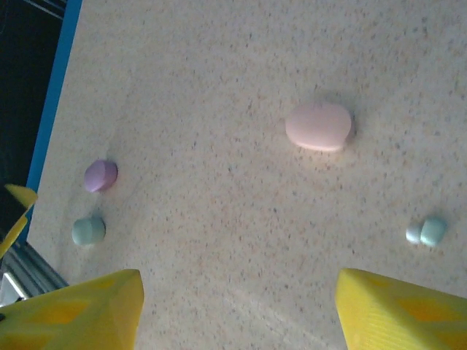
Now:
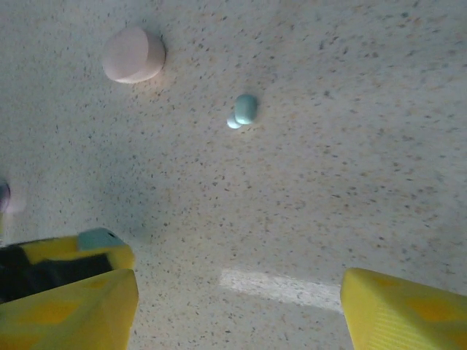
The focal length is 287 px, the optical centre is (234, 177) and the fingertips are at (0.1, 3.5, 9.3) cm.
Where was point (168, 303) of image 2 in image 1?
out of view
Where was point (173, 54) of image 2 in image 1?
[361, 139]
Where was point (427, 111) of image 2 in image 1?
out of view
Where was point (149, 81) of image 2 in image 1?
[322, 151]
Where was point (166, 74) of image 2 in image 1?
[345, 153]
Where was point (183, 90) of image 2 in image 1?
[359, 177]
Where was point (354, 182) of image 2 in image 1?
out of view
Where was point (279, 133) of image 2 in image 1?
[459, 266]
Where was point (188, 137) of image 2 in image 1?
[347, 221]
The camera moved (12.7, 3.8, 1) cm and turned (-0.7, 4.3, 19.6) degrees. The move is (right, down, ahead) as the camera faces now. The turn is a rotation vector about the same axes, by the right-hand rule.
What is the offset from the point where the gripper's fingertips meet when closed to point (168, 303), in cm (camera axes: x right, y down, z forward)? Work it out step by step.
Match in image 1: out of view, so can't triangulate
Depth by eye ≈ 28.0 cm
Right of the camera = (x - centre x) * depth / focal length = (168 - 234) * 28.0 / 287 = -6.4 cm
Down from the camera = (y - centre y) * depth / focal length = (303 - 177) * 28.0 / 287 = 12.3 cm
From the fingertips = (right, down, depth) - fingertips = (-6.4, 12.3, 28.0) - (0.1, 3.5, 9.3) = (-6.5, 8.8, 18.7) cm
Between the fingers? no
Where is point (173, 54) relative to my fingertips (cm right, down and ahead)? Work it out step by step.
Match in image 1: (361, 139)
Lens distortion: small
Without the rotation = (361, 139) rotated by (0.7, -4.3, -19.6) degrees = (317, 101)
Parallax in x = 317 - 173 = 144 px
Pixels from centre = 317 - 234 = 83 px
Depth = (focal length * move right - pixels from centre * move ahead) / parallax = (287 * 12.7 - 83 * 1) / 144 = (3644.9 - 83) / 144 = 3561.9 / 144 = 24.7 cm
Right of the camera ≈ -5.3 cm
Down from the camera ≈ -10.8 cm
From the fingertips = (right, down, depth) - fingertips = (-5.3, -10.8, 24.7) - (0.1, 3.5, 9.3) = (-5.4, -14.3, 15.4) cm
Between the fingers? no
